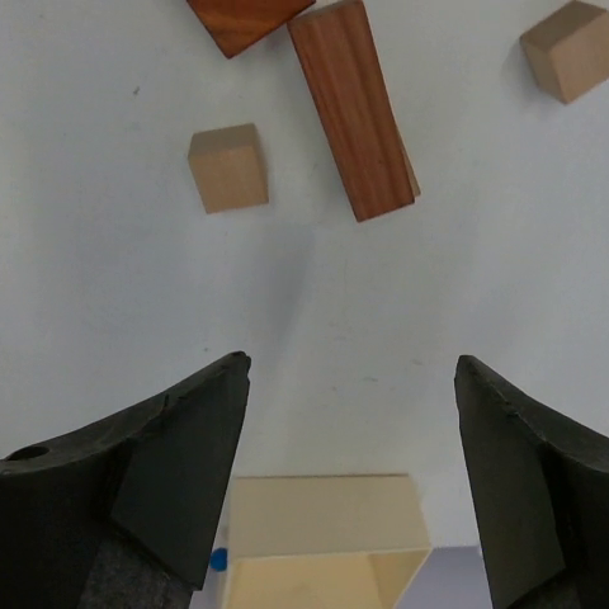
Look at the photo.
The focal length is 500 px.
The arm's lateral step to align the jaws with the pale wooden box at pixel (339, 542) is 2cm to the left.
In the photo, the lined cube at pixel (570, 50) is found to the right of the gripper.
Measured along the approach axis, the fingertips are short of the lined cube at pixel (570, 50) by 14cm.
The distance from the camera to the pale wooden box at pixel (339, 542) is 40cm.
For the fingertips to be even with the reddish-brown oblong wooden block at pixel (334, 41), the arm must advance 11cm.
